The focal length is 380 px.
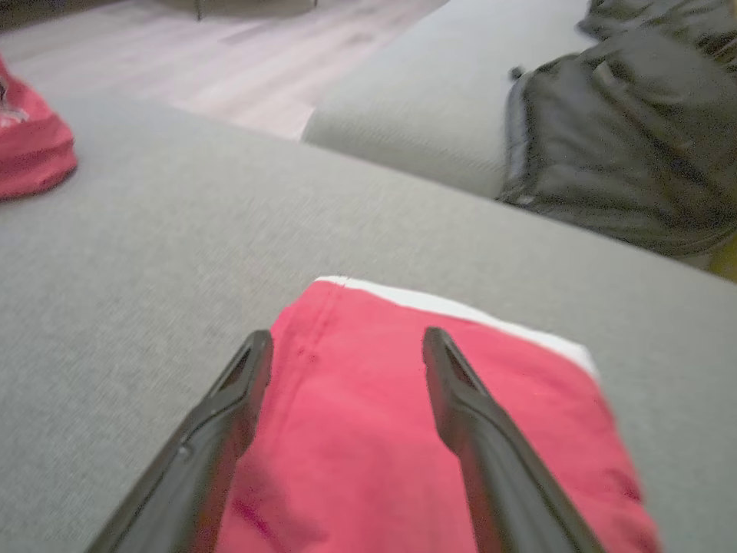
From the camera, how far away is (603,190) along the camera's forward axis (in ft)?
1.297

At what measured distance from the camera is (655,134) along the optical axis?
0.401m

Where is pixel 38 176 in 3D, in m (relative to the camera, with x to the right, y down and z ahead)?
(-0.249, -0.076, 0.267)

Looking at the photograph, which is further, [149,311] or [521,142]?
[521,142]

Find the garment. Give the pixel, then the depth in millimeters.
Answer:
[348, 438], 133 millimeters

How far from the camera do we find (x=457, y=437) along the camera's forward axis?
0.271 ft

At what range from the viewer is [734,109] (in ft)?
1.281

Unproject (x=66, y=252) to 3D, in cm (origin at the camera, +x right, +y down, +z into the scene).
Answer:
(-19.8, -1.6, 23.5)

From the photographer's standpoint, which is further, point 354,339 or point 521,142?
point 521,142

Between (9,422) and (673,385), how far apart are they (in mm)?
349

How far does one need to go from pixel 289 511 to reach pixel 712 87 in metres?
0.537

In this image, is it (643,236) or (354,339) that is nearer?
(354,339)

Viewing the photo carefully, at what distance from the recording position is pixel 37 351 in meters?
0.189

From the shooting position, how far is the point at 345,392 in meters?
0.147

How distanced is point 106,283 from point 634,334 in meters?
0.329

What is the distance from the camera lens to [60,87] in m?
1.170

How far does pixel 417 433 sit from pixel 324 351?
5.1cm

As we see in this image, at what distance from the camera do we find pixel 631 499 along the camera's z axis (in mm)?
134
